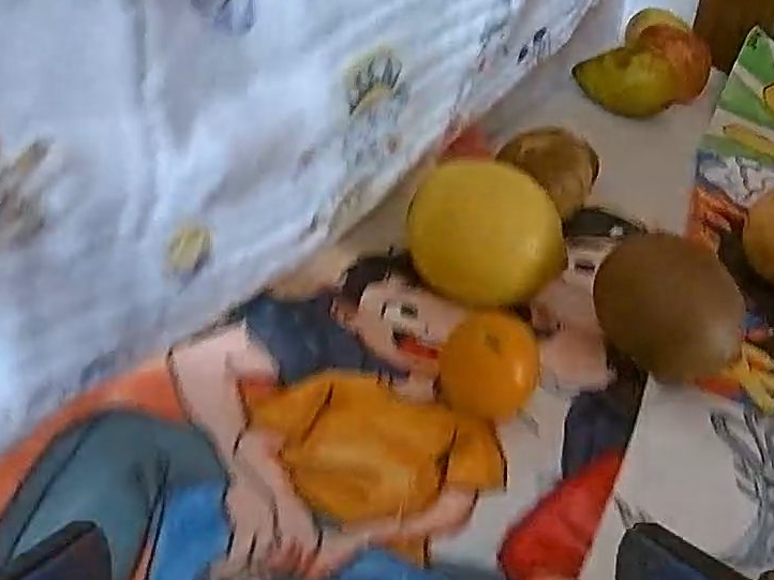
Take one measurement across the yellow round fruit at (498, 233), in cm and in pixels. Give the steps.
Real size: about 5.9 cm
Opposite edges: (403, 233), (563, 233)
Size in the image = 563 - 403 = 160 px
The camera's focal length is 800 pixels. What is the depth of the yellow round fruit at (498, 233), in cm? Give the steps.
Distance from the camera = focal length * real size / size in the image = 800 * 5.9 / 160 = 29.5 cm
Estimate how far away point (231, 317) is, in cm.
26.3
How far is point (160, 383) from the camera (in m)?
0.237
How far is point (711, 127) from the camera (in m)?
0.537
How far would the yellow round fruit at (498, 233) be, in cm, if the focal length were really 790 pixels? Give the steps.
Distance from the camera = focal length * real size / size in the image = 790 * 5.9 / 160 = 29.1 cm
